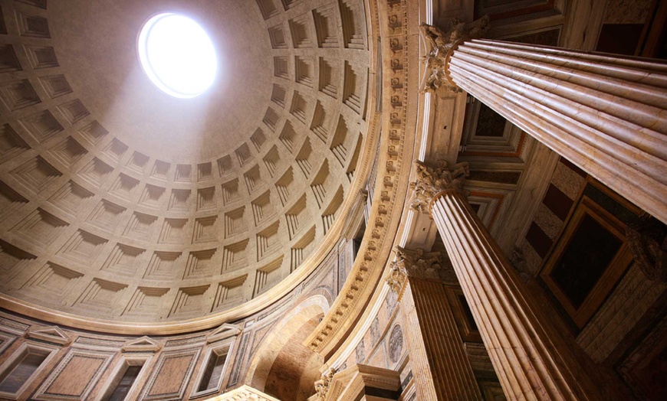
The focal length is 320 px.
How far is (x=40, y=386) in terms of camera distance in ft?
40.4

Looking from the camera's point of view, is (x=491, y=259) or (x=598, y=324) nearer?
(x=491, y=259)

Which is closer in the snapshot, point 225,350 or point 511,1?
point 511,1

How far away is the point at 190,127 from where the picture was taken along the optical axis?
2033 centimetres

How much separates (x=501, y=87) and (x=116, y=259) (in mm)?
20575

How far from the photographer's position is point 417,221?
7266 mm

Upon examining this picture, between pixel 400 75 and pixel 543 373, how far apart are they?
6.52 metres

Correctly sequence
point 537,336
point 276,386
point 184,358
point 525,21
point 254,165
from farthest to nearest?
1. point 254,165
2. point 184,358
3. point 276,386
4. point 525,21
5. point 537,336

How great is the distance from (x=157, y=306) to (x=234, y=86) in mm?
12981

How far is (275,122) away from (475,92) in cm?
1504

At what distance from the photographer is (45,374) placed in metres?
12.8

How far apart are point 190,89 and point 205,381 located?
1736cm

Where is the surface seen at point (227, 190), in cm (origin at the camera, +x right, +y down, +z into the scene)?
(-665, -65, 2008)

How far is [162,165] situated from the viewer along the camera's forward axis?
67.5 feet

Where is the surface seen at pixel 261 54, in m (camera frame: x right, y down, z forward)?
(-3.87, -7.89, 17.33)

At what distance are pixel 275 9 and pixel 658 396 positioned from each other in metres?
18.1

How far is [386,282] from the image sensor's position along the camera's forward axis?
784 cm

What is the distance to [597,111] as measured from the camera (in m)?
2.56

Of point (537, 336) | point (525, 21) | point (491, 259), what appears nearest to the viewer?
point (537, 336)

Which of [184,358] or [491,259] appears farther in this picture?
[184,358]

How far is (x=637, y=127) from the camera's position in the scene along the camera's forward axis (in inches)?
88.2

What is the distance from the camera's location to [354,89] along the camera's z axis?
13.8 metres

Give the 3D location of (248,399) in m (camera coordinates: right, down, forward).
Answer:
(-2.82, 6.61, 10.66)
